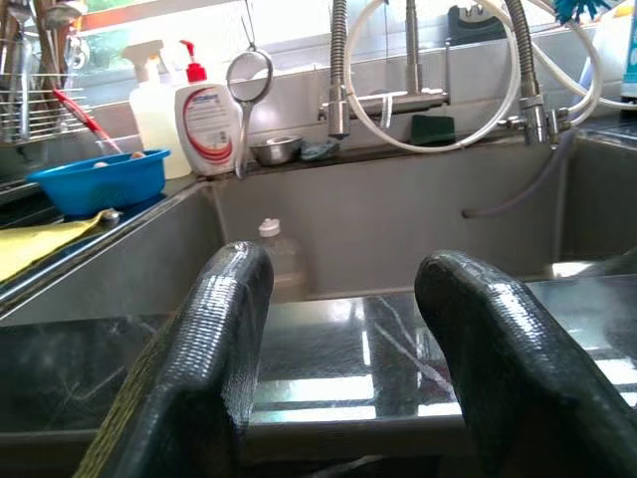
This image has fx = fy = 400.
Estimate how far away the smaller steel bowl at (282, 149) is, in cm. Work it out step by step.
Actual span ≈ 7.0 cm
Opposite edges: (255, 155), (301, 146)
Span in pixels = sqrt((301 - 255)^2 + (155 - 146)^2) = 47 px
Distance from the camera = focal length * actual span / span in pixels = 400 * 7.0 / 47 = 59.6 cm
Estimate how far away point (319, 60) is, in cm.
67.1
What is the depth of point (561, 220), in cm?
57.0
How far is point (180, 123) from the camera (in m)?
0.59
